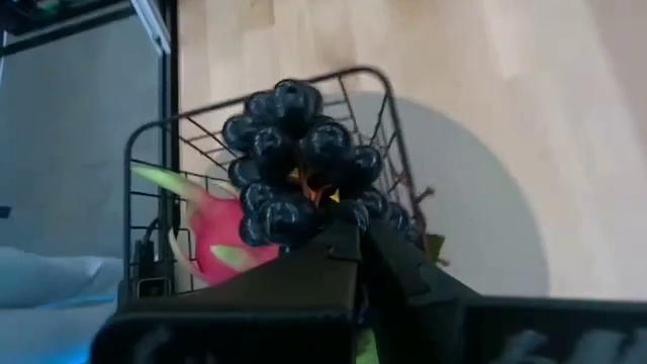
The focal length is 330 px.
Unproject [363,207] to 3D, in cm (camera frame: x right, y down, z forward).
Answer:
(1.4, 0.9, 10.8)

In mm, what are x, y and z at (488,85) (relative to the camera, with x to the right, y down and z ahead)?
(175, -98, 336)

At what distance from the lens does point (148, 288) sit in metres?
0.330

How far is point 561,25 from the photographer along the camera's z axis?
33.2 centimetres

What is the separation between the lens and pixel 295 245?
11.3 centimetres

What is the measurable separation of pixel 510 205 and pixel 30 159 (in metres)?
1.926

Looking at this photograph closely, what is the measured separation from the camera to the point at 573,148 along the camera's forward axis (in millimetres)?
305

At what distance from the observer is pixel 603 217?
287 mm

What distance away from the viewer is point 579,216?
291mm

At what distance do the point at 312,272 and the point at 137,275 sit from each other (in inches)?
13.02

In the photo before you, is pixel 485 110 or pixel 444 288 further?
pixel 485 110

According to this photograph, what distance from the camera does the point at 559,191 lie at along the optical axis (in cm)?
30.0

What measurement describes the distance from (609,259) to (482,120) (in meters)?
0.163

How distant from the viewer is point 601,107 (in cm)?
30.7

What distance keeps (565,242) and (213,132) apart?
0.386m

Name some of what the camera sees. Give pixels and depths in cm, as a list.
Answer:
- grapes (294, 152): 12.1 cm

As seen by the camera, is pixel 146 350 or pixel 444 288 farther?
pixel 444 288

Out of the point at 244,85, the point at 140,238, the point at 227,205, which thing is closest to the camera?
the point at 227,205
